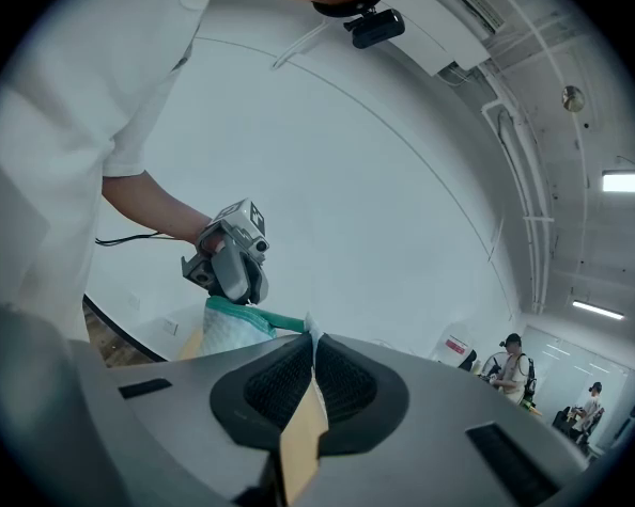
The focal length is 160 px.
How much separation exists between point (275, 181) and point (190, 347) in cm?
76.9

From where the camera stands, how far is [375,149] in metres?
0.865

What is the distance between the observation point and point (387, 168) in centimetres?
89.7

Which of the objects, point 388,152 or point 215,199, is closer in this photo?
point 215,199

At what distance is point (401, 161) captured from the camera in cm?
91.7

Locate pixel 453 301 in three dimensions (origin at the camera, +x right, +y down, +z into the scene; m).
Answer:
(1.279, 0.448, 1.224)

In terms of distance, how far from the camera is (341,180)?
33.03 inches

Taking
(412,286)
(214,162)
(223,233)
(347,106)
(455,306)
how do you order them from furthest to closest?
(455,306), (412,286), (347,106), (214,162), (223,233)

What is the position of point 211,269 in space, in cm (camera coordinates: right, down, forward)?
(-16.0, 2.4, 21.5)

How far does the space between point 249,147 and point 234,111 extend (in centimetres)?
26.0

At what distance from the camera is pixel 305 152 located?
77.4cm

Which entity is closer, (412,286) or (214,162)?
(214,162)

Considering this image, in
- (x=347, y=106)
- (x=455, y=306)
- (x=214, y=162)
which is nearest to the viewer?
(x=214, y=162)

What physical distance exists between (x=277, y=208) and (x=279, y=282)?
37.9 centimetres

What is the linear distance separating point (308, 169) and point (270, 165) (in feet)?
0.636

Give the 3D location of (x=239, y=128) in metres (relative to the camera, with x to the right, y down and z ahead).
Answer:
(-0.404, -0.661, 0.674)

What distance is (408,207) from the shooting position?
966 millimetres

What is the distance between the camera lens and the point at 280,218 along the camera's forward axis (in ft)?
2.579

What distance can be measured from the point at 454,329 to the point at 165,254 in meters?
2.284

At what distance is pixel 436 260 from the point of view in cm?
108.8

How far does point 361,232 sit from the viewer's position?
2.959ft

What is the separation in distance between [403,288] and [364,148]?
941 millimetres

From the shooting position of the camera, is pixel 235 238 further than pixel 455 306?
No
